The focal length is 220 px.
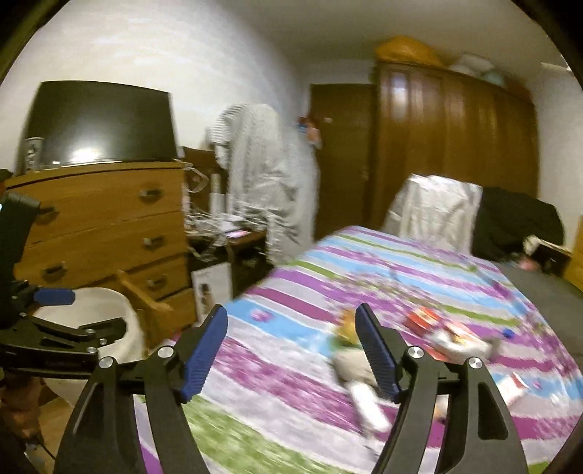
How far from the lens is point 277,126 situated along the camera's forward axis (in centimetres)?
145.1

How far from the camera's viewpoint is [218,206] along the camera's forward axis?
1.41 m

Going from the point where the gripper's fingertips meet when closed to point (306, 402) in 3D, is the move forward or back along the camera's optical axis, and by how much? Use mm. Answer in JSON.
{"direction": "forward", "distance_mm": 90}

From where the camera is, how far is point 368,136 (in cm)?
226.9

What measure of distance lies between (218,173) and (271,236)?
0.61 m

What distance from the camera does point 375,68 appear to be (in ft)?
5.78

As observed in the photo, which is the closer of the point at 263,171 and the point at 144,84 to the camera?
the point at 144,84

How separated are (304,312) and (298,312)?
0.01 m

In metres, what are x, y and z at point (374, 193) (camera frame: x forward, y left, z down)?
(1.996, -0.807, -0.532)

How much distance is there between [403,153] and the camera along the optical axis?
5.822 ft

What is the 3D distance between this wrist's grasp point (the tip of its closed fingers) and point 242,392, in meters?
0.17

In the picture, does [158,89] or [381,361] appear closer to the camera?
[381,361]

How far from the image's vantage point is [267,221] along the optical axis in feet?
4.50

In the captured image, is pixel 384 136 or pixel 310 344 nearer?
pixel 310 344

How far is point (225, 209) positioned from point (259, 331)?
3.940 feet

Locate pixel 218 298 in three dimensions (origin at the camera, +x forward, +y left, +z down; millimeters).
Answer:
(1140, 388, 262)

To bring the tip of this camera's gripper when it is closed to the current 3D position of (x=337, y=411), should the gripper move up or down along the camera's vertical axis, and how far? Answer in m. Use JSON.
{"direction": "down", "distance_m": 0.154}

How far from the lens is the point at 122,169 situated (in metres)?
0.59

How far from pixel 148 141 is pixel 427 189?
5.873 feet

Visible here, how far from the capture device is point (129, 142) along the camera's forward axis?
750 mm

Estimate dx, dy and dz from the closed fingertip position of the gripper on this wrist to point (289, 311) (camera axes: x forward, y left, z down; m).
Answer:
(0.288, 0.003, 0.083)

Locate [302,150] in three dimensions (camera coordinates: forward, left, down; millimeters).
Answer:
(2043, -115, -959)

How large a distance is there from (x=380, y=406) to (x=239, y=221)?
50.33 inches

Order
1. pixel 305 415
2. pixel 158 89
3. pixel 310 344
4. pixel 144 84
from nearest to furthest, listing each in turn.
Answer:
pixel 305 415
pixel 310 344
pixel 144 84
pixel 158 89

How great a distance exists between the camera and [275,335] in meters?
0.34

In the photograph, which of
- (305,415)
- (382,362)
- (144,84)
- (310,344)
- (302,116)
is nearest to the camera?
(382,362)

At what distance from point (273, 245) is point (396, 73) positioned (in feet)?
6.97
